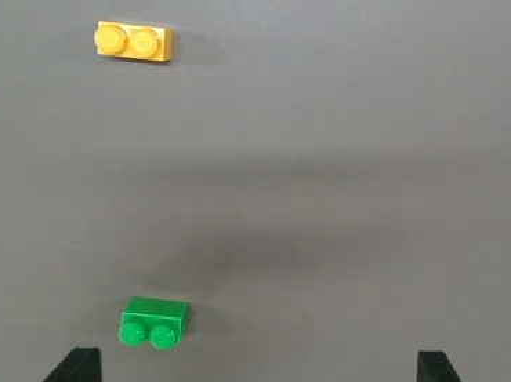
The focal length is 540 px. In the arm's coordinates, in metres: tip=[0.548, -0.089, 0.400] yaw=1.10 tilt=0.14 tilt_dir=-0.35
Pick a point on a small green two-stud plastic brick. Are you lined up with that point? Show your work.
Small green two-stud plastic brick: pixel (151, 319)
Spot straight below the gripper: (278, 131)
Offset right in the image ≈ -0.139 m
Offset up in the image ≈ -0.186 m
Image right, in the arm's axes = (cos(yaw), sin(yaw)) = (cos(1.10), sin(1.10)) = (0.454, 0.891)
Image up, in the arm's axes = (-sin(yaw), cos(yaw)) = (-0.891, 0.454)
Move = offset right × image right + offset up × image up = -0.139 × (0.454, 0.891) + (-0.186) × (-0.891, 0.454) = (0.103, -0.208) m
Target = tip + move = (0.548, -0.089) + (0.103, -0.208) = (0.651, -0.297) m
Length of the move = √(0.103² + (-0.208)²) = 0.232 m
Lined up (within 0.02 m)? 0.232 ≥ 0.02, so no
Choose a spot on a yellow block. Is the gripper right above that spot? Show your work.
Yellow block: pixel (127, 42)
Spot straight below the gripper: (278, 131)
Offset right in the image ≈ -0.138 m
Offset up in the image ≈ 0.096 m
Image right, in the arm's axes = (cos(yaw), sin(yaw)) = (cos(1.10), sin(1.10)) = (0.454, 0.891)
Image up, in the arm's axes = (-sin(yaw), cos(yaw)) = (-0.891, 0.454)
Move = offset right × image right + offset up × image up = -0.138 × (0.454, 0.891) + 0.096 × (-0.891, 0.454) = (-0.148, -0.079) m
Target = tip + move = (0.548, -0.089) + (-0.148, -0.079) = (0.400, -0.168) m
Length of the move = √((-0.148)² + (-0.079)²) = 0.168 m
Lined up (within 0.02 m)? 0.168 ≥ 0.02, so no
